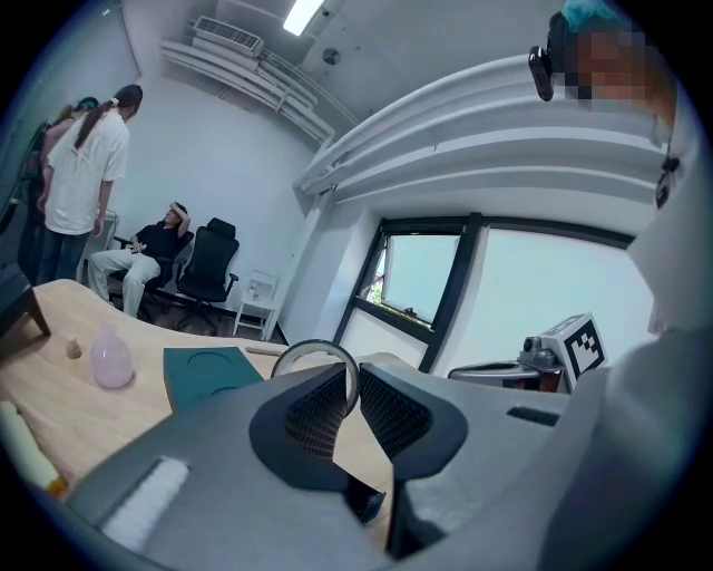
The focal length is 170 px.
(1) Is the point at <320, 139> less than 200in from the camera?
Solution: Yes
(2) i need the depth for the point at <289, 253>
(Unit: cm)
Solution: Around 235.9cm
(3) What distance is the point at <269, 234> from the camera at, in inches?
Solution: Around 83.7in
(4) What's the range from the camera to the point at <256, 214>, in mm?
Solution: Around 1959mm
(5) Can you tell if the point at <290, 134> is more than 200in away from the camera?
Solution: No
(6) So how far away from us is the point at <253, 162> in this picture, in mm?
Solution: Around 1741mm
